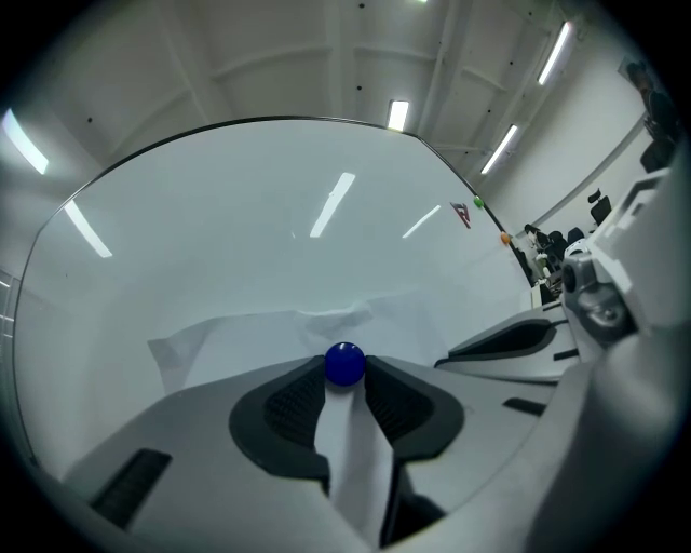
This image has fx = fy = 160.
**Question:** Compute the depth of the round blue magnet at pixel [343, 365] in camera coordinates. Report lengths in cm. Just the number.
**Answer:** 10.7

**Question:** In this image, is pixel [321, 149] over 45 cm away from the camera? True or false?
**Answer:** False

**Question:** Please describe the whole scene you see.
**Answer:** A large glossy whiteboard fills most of the view, with a round blue object between the dark-padded fingers of the gripper and a sheet of white paper in front of the board. Small green and orange round objects and a red and dark mark are near the board's right edge. Beyond it is a bright room with long ceiling lights, a chair and some dark clutter.

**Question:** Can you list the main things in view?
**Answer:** Whiteboard, gripper fingers, blue round object, paper, small coloured magnets, ceiling lights, chair

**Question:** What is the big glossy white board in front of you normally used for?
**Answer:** Writing and drawing with markers

**Question:** how far is pixel [346, 358] from the round blue magnet at pixel [343, 365] in real life
Report lengths in cm. Just the number.
**Answer:** 0.6

